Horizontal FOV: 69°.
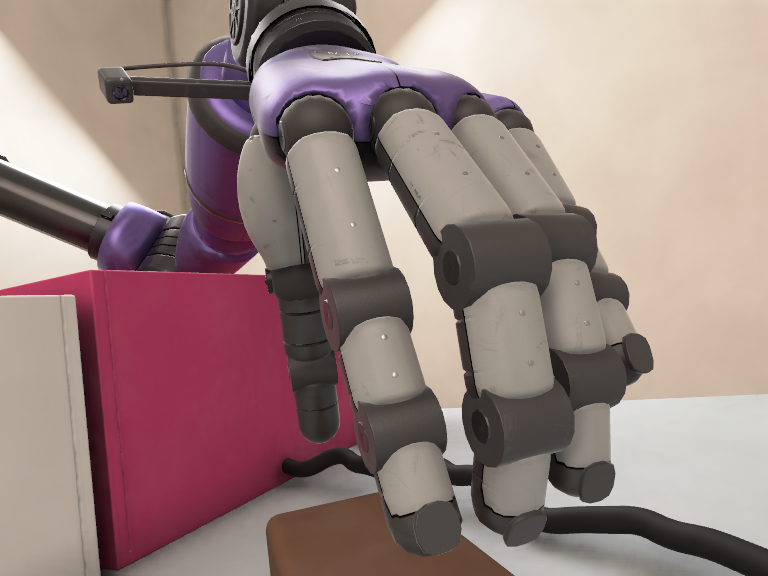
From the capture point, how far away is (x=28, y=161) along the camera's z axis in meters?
1.833

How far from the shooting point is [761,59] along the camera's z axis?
152.8 centimetres

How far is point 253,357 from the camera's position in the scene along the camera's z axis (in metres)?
0.567

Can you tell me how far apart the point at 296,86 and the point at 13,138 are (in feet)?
6.520

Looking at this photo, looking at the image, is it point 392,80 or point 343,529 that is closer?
point 392,80

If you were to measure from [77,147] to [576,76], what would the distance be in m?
1.719

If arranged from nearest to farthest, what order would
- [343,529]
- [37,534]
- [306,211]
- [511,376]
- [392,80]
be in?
[511,376], [306,211], [392,80], [343,529], [37,534]

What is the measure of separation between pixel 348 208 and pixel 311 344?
0.520ft

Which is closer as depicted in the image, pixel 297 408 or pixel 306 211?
pixel 306 211

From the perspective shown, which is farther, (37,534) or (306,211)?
(37,534)

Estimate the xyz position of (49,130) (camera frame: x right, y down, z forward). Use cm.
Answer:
(-114.3, -53.8, 191.4)

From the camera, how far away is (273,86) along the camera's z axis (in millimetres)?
245

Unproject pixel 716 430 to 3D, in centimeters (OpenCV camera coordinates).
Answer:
(34.6, 14.8, 58.3)

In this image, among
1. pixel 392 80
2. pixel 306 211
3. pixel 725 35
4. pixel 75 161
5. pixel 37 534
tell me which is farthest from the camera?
pixel 75 161

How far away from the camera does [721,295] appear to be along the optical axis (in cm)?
156.9

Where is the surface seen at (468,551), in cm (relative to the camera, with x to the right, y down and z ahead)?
(3.7, 11.6, 24.8)

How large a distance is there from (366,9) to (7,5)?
1.196 metres

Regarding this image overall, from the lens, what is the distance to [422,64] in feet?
6.427

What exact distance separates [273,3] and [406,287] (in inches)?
11.73

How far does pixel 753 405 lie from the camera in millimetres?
674

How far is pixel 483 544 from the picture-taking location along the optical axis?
14.67 inches

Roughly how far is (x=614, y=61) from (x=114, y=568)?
5.893 feet

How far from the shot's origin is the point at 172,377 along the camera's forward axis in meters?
0.470
